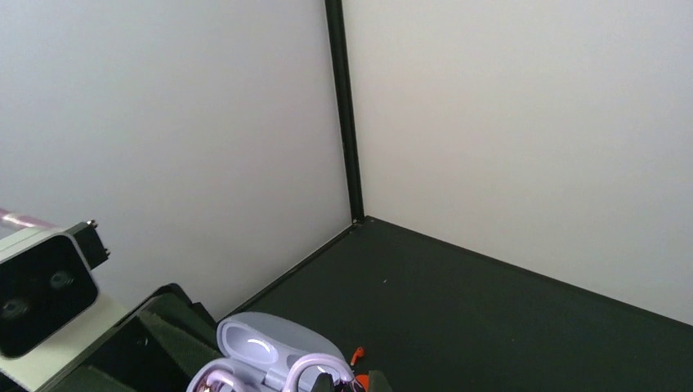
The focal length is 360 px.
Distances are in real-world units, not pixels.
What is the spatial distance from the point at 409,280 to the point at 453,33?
0.506 m

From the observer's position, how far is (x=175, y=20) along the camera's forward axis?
587mm

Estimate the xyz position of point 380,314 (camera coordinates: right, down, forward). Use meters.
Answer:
(0.074, 0.231, 0.694)

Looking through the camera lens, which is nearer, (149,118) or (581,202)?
(149,118)

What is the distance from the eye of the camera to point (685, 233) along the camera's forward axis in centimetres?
56.1

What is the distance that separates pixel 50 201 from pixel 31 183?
0.034 meters

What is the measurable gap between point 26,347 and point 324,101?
80.3cm

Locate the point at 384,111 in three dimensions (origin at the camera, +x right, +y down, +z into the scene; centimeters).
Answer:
(10.1, -20.7, 85.4)

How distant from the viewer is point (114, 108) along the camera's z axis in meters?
0.551

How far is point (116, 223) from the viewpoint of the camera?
1.946 ft

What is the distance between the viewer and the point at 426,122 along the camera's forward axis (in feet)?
2.583

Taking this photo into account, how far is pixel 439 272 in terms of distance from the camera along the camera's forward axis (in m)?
0.783

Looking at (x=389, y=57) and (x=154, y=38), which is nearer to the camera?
(x=154, y=38)

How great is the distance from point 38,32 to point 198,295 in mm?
520

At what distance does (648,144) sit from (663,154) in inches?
0.97

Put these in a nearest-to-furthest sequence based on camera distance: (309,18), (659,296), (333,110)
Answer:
1. (659,296)
2. (309,18)
3. (333,110)

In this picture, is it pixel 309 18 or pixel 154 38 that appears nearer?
pixel 154 38

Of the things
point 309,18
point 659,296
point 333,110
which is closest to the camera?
point 659,296

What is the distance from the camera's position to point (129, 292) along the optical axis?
2.088ft

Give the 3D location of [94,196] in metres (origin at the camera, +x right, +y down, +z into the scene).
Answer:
(-0.396, -0.001, 0.559)

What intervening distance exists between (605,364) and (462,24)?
618 mm

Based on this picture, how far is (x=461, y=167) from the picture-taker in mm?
776

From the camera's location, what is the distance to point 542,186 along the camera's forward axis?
679mm
